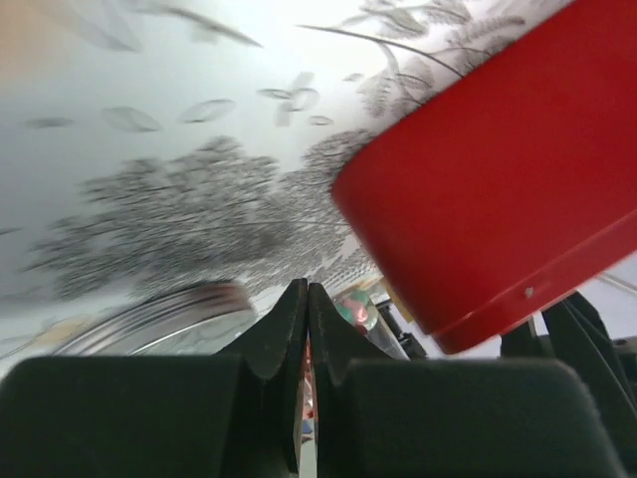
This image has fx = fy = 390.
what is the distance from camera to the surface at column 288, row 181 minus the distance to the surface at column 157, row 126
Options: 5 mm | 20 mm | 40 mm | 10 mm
40 mm
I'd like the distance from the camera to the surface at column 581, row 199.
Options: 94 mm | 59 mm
94 mm
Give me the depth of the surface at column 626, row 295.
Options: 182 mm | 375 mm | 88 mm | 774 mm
774 mm
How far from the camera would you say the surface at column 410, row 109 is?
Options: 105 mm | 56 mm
105 mm
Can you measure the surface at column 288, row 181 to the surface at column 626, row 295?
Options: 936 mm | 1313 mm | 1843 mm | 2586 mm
936 mm
